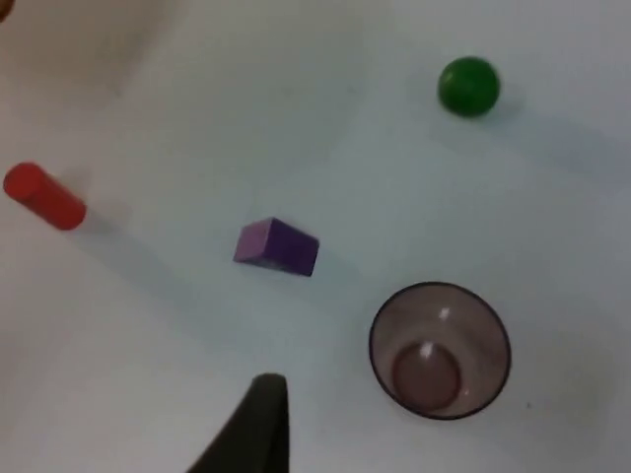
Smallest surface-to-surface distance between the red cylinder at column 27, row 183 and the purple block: 4.8 in
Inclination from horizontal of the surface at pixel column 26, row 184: 5°
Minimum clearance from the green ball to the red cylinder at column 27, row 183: 10.9 in
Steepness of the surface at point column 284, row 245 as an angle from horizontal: 47°
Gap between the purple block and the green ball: 5.4 in
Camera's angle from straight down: 24°
